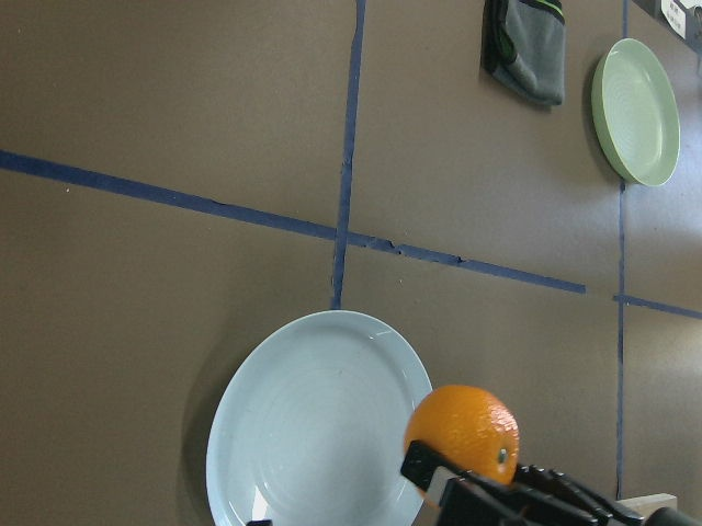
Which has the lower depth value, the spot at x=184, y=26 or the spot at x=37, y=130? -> spot at x=37, y=130
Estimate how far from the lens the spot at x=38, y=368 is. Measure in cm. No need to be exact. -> 28
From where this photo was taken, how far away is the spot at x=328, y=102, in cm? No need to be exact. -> 40
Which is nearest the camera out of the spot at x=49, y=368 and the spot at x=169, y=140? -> spot at x=49, y=368
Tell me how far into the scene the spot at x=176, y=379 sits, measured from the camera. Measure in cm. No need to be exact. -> 32
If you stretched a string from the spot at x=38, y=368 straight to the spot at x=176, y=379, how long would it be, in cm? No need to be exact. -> 8
